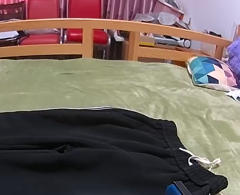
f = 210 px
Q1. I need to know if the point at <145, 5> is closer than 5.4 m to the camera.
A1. yes

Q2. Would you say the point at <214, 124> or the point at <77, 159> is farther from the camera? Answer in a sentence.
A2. I'd go with the point at <214, 124>.

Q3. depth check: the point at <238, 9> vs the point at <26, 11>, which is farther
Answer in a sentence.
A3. The point at <26, 11> is deeper.

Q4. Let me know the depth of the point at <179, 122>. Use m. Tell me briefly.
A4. 0.694 m, roughly.

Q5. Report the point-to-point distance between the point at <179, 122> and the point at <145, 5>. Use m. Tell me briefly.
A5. approx 2.177 m

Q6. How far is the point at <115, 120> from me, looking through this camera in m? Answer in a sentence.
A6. The camera is 0.576 m from the point at <115, 120>.

